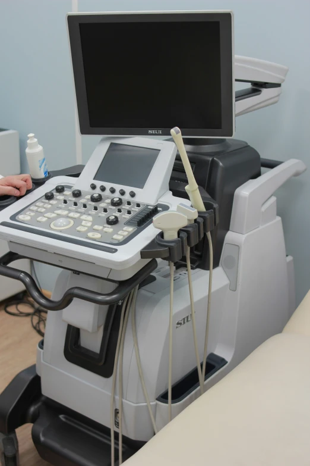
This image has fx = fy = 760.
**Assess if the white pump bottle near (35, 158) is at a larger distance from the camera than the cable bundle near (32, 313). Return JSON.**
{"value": false}

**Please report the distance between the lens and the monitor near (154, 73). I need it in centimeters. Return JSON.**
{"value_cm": 199.7}

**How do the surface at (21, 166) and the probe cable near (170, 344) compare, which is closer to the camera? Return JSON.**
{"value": "probe cable near (170, 344)"}

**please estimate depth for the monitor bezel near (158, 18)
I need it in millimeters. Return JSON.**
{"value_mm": 1921}

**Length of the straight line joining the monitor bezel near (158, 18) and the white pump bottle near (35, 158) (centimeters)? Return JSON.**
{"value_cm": 50.0}

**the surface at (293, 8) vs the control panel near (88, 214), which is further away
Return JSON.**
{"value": "surface at (293, 8)"}

